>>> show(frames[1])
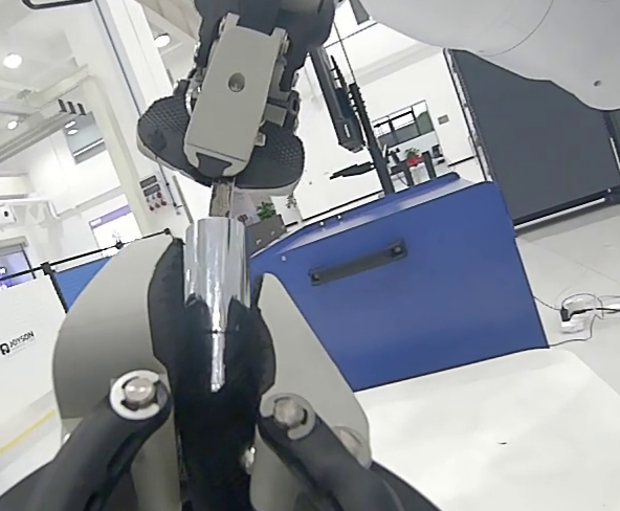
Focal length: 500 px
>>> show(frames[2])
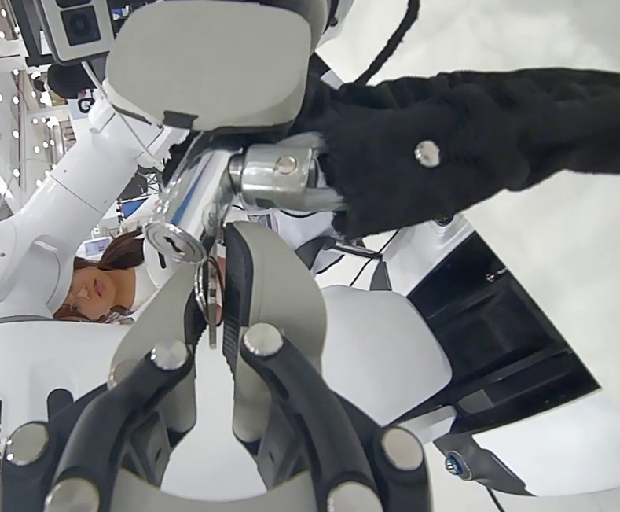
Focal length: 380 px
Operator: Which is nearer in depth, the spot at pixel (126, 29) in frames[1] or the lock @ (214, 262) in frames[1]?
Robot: The lock @ (214, 262) in frames[1].
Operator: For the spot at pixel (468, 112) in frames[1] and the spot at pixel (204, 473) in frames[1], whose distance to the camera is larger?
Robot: The spot at pixel (468, 112) in frames[1].
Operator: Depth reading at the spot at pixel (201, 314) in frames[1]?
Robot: 12.2 cm.
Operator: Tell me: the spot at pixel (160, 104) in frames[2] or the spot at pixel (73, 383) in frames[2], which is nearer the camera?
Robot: The spot at pixel (160, 104) in frames[2].
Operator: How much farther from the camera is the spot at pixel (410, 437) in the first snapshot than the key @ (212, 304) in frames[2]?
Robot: 43.3 cm.
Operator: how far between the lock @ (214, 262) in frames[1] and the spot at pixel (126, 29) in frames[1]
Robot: 574.2 cm.
